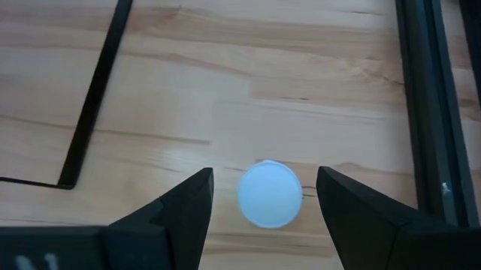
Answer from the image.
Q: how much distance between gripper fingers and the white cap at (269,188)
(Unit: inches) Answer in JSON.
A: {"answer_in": 0.5}
